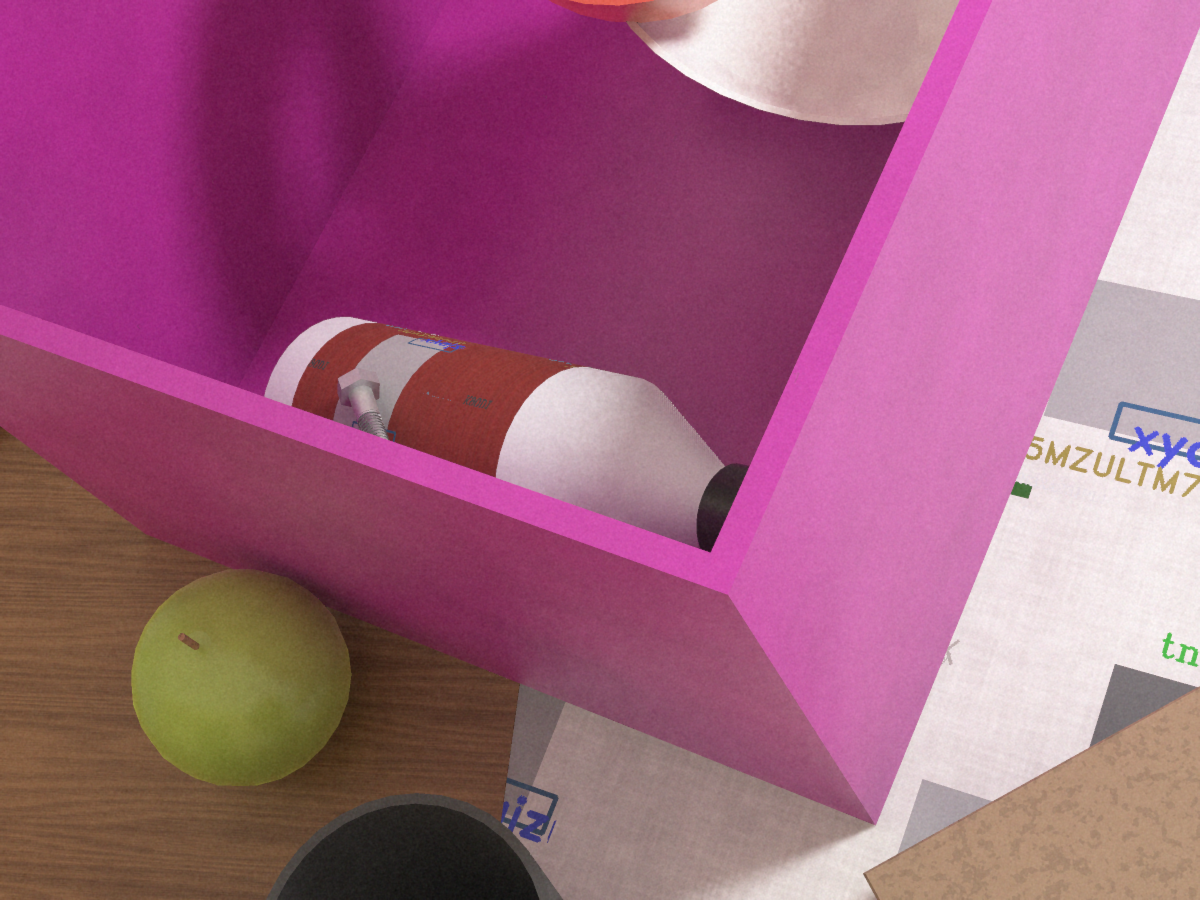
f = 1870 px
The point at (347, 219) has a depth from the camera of 74.4 cm.
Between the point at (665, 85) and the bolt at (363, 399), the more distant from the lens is the point at (665, 85).
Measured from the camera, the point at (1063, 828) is 54.5 cm away.
